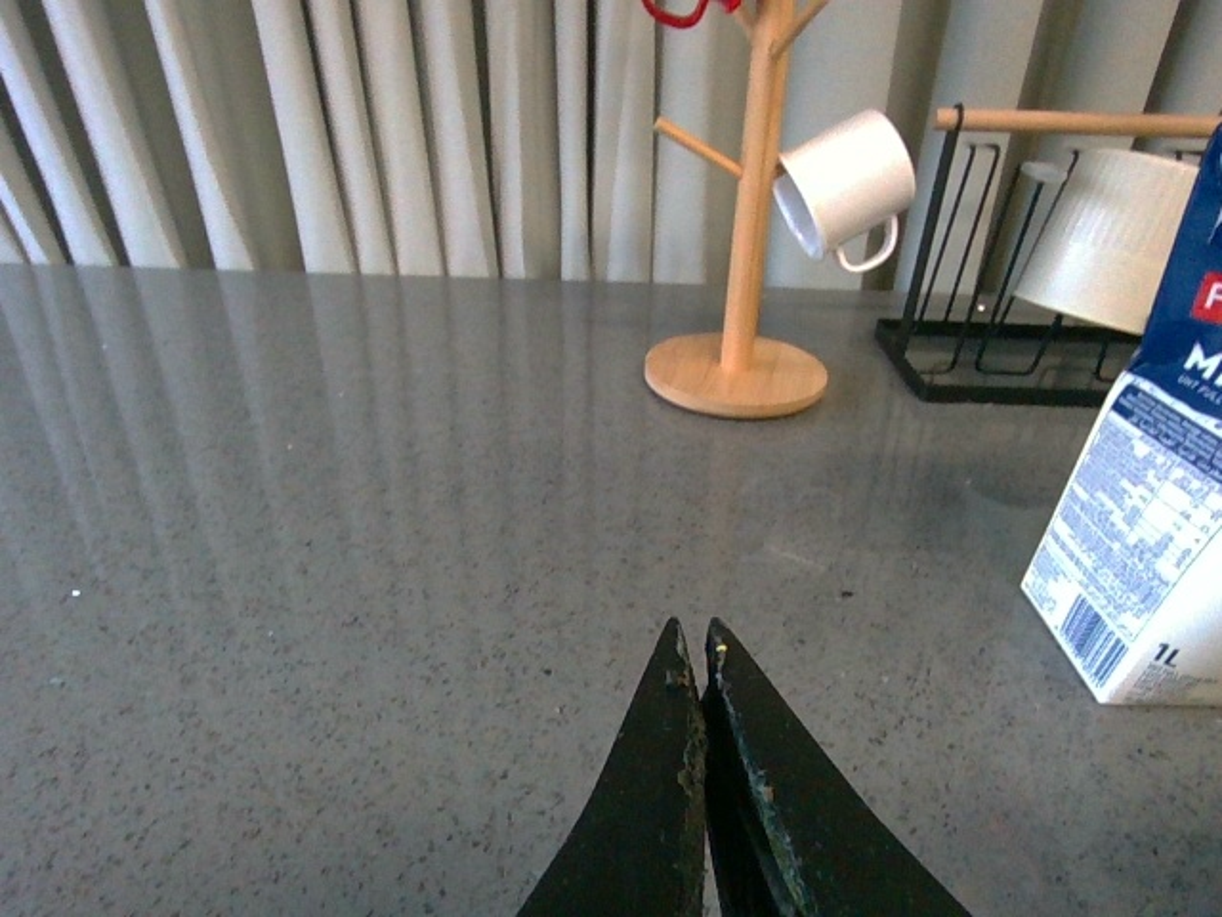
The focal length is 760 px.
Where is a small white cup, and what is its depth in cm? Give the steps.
Position in the image: (846, 184)
Opposite edges: (788, 230), (912, 166)
Apparent size = sqrt((912 - 788)^2 + (230 - 166)^2) = 140 px
True size: about 8.8 cm
Distance from the camera = focal length * true size / apparent size = 760 * 8.8 / 140 = 47.8 cm
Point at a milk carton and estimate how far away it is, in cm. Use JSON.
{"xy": [1142, 535], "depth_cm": 27.5}
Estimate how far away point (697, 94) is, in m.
0.64
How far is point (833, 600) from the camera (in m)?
0.34
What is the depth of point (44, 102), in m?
0.67
